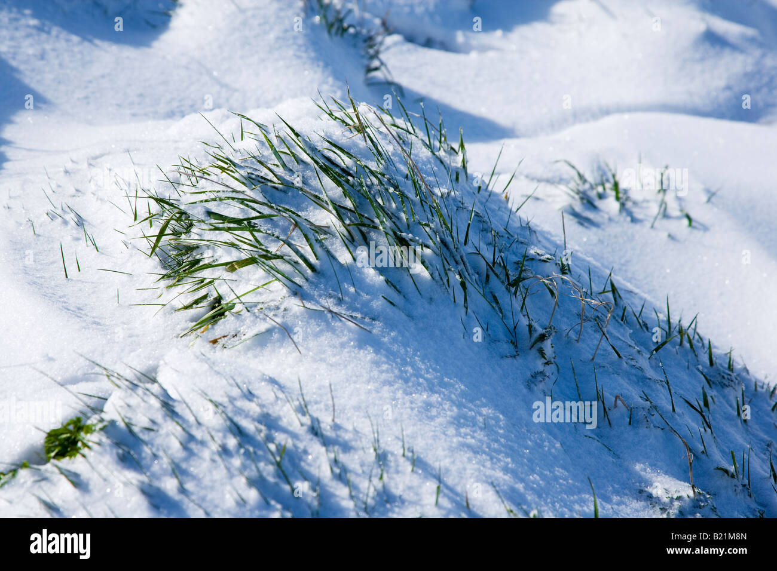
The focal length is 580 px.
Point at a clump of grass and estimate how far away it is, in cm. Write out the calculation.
Pixel: (67, 439)
Edge pixels: (46, 453), (95, 424)
Size in the image = sqrt((95 - 46)^2 + (453 - 424)^2) = 57 px
Real size: about 7.0 cm
Depth = focal length * real size / size in the image = 580 * 7.0 / 57 = 71.2 cm
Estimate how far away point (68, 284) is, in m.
0.953
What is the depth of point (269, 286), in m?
0.855
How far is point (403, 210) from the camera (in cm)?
94.1
